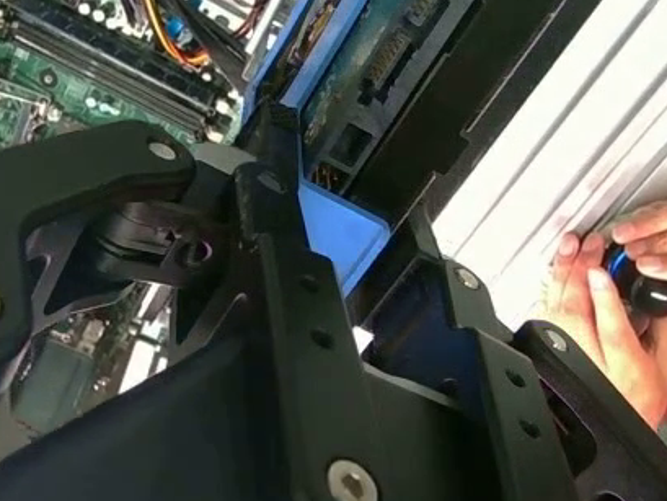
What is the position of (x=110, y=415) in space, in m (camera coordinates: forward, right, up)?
(0.067, -0.023, -0.017)

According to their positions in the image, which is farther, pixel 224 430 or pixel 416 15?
pixel 416 15

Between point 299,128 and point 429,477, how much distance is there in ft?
0.29

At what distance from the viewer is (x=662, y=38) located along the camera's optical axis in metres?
0.42

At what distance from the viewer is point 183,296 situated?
110 mm

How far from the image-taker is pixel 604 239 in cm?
48.2

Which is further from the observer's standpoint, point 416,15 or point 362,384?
point 416,15

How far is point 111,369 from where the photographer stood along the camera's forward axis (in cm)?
46.5

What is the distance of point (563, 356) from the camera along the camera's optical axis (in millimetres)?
118

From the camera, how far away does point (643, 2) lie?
1.338 ft

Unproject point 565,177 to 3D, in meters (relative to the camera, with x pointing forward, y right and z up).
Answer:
(0.471, 0.165, 0.053)

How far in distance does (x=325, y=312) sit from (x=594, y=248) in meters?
0.43

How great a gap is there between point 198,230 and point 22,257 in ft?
0.14

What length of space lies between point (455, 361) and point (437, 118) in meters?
0.05

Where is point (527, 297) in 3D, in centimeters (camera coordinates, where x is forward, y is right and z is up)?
(52.6, 15.2, -3.7)

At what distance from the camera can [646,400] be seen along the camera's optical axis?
497 mm

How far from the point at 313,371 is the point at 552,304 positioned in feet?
1.50

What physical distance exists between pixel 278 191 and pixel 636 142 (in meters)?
0.41

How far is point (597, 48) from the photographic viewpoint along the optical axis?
422 millimetres

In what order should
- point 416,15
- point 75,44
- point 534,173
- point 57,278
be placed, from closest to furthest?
point 57,278, point 416,15, point 75,44, point 534,173

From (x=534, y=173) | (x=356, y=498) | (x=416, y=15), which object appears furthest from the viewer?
(x=534, y=173)

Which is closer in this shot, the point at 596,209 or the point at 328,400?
the point at 328,400

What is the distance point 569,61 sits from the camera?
426mm
